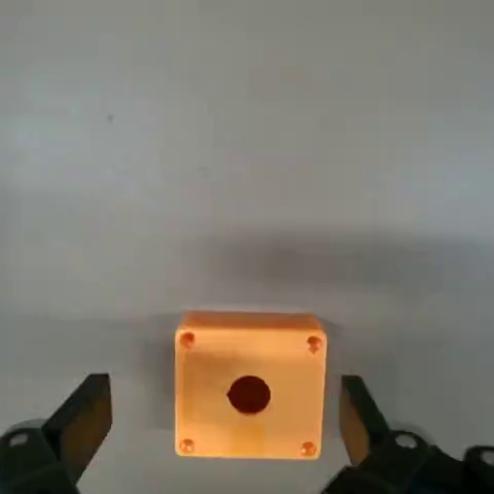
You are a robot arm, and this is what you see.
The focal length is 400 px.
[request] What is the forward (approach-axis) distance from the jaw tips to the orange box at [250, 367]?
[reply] 4.7 centimetres
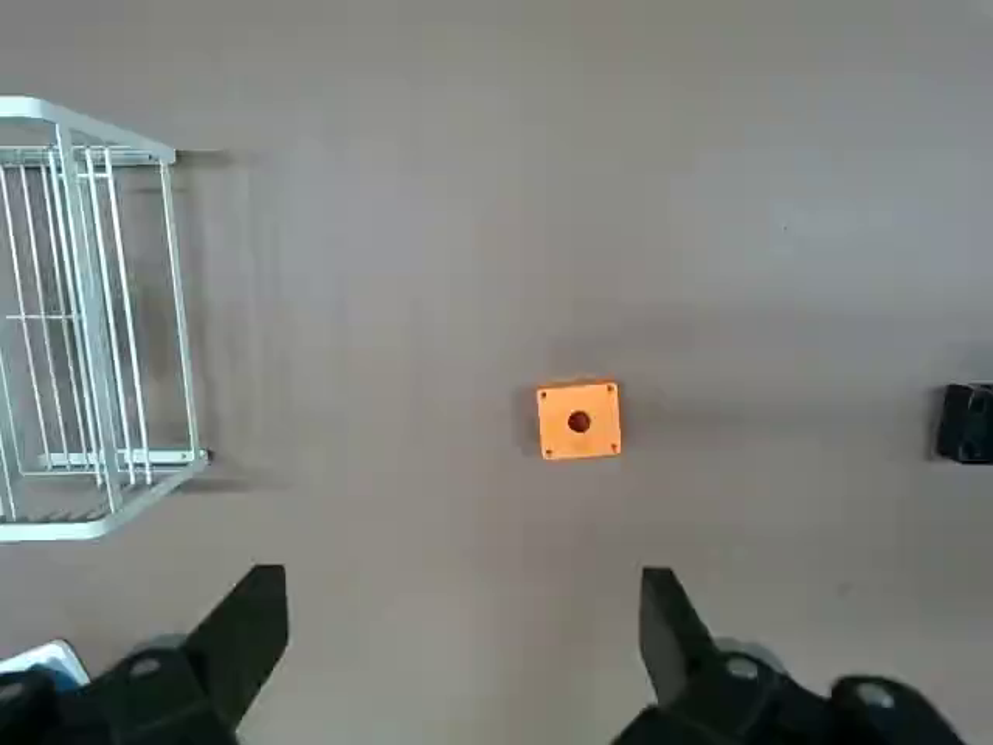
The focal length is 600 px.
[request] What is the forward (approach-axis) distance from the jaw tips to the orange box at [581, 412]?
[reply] 43.3 centimetres
